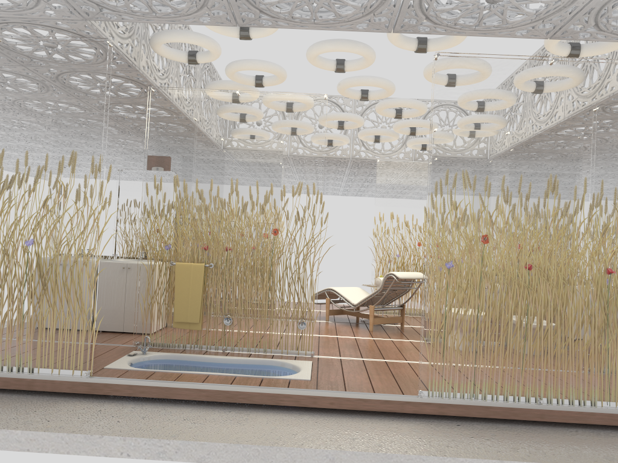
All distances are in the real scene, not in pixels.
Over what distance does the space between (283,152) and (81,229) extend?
2077 mm

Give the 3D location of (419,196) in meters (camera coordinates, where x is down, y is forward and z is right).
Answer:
(-0.59, 9.00, 1.85)

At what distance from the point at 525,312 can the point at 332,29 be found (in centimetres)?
262

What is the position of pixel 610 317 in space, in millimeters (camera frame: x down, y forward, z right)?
(636, 3961, 2231)

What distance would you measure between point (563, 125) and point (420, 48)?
5.37ft

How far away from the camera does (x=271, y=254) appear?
5.29 meters

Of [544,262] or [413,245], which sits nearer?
[544,262]

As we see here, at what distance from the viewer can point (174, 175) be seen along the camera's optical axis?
5.34 metres

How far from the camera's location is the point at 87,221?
4082 mm

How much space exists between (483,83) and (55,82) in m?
3.27

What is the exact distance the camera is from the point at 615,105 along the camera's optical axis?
4.00m

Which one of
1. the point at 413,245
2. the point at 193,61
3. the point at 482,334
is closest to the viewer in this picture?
the point at 482,334

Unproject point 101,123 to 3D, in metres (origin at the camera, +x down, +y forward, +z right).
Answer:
(-0.83, 4.10, -1.59)

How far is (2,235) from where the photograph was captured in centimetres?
410

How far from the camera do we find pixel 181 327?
524cm

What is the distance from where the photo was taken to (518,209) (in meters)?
4.00

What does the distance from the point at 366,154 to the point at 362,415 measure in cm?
701

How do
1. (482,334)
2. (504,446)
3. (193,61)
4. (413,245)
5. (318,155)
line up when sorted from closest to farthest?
(504,446) < (482,334) < (318,155) < (193,61) < (413,245)

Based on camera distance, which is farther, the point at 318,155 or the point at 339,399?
the point at 318,155

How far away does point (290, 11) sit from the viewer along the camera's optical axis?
12.8 ft

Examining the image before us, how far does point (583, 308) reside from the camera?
3.97 m

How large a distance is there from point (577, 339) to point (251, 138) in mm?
3375

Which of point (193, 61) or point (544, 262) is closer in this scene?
point (544, 262)
